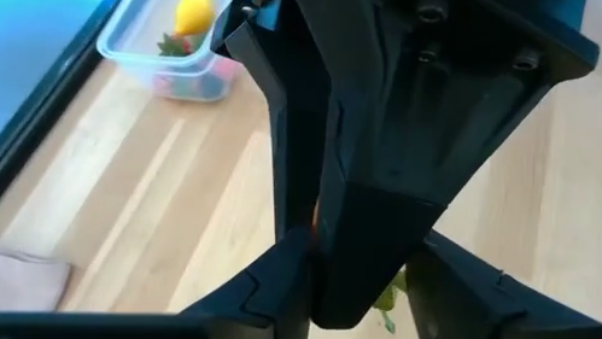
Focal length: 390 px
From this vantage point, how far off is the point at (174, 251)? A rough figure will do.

36 cm

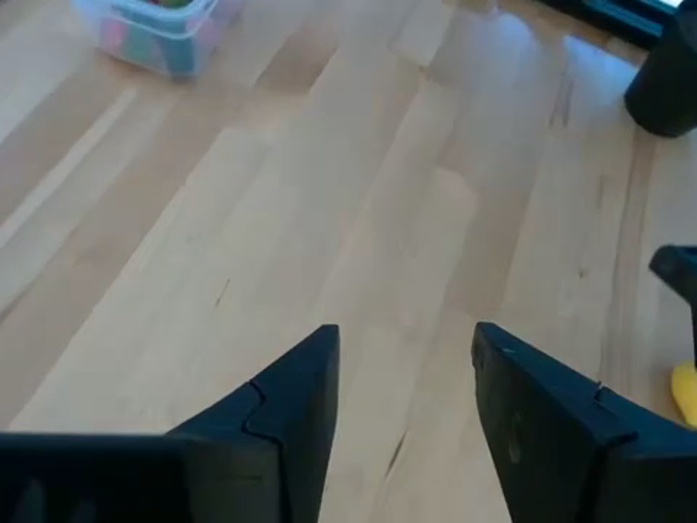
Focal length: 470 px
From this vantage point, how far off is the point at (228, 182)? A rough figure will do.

39 cm

